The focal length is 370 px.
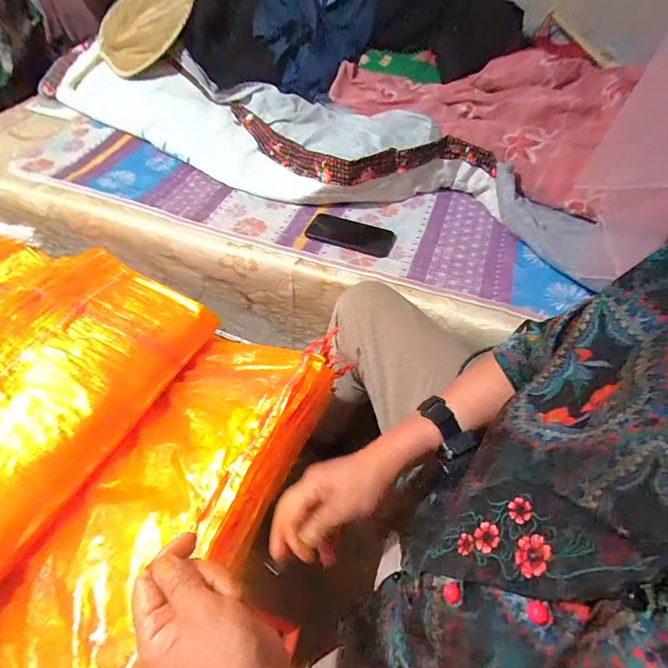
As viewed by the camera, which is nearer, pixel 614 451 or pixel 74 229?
pixel 614 451

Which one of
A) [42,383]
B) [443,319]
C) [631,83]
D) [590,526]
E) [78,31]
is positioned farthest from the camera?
[78,31]

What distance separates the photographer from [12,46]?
95.9 cm

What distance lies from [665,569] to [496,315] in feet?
1.636

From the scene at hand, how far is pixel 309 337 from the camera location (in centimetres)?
80.7

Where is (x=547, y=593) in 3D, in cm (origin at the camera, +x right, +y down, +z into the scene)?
(10.3, 12.5, 18.0)

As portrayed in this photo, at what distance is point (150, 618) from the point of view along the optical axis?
0.777ft

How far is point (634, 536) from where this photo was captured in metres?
0.160

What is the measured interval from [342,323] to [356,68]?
0.675 metres

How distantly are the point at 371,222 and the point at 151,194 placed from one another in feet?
1.533

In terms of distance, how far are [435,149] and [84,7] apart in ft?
3.627

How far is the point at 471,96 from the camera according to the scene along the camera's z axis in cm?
78.1

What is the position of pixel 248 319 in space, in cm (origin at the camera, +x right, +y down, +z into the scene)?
(-19.0, -3.2, 82.8)

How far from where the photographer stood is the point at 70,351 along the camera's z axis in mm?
510

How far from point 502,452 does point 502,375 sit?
0.460 ft

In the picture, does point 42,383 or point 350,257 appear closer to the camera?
point 42,383

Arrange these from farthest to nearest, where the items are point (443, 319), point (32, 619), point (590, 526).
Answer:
point (443, 319) > point (32, 619) > point (590, 526)

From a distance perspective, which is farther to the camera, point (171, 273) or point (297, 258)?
point (171, 273)

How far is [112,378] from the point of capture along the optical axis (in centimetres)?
51.1

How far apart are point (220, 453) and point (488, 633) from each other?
0.326 m

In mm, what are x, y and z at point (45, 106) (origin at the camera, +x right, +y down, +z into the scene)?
(-732, -577, 950)

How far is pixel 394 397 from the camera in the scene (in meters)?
0.516

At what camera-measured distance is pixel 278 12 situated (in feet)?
3.078
